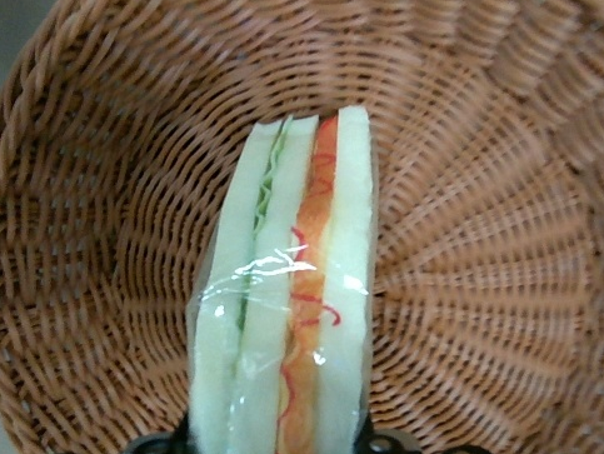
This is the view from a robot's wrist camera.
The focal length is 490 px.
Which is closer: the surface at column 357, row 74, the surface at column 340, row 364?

the surface at column 340, row 364

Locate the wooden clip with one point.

No wooden clip in view, so I can't say.

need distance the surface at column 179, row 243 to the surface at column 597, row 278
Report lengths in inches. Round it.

7 in

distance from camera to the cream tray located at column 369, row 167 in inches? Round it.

I don't see any cream tray in this image.

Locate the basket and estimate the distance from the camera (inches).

column 539, row 253, 8 in

